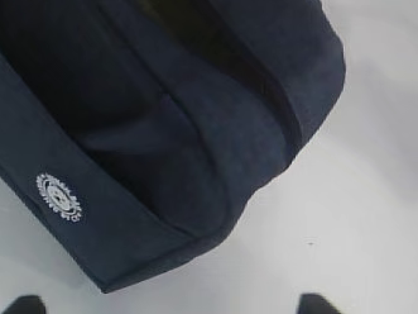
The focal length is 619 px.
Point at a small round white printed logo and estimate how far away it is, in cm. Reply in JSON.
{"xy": [58, 199], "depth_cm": 35.2}
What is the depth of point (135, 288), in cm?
42.6
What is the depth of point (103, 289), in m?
0.405
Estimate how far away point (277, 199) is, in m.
0.483
